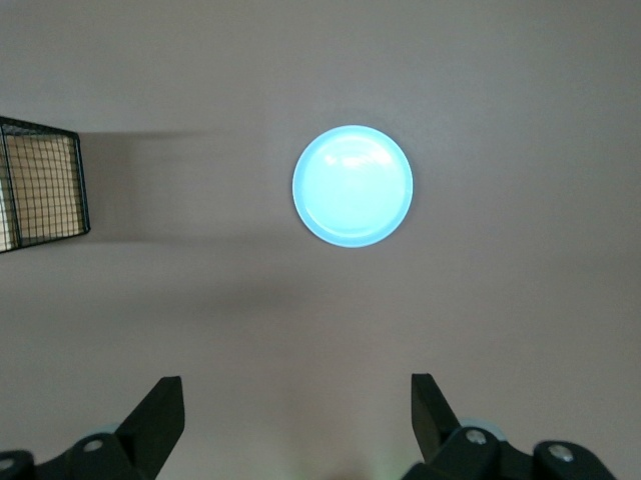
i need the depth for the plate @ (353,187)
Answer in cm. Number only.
60.6
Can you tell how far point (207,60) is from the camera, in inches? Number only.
22.7
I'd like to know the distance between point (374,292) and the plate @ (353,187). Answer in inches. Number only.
6.9
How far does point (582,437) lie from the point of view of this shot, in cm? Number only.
68.0
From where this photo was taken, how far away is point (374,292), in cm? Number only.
63.6
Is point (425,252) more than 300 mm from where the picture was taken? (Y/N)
Y.
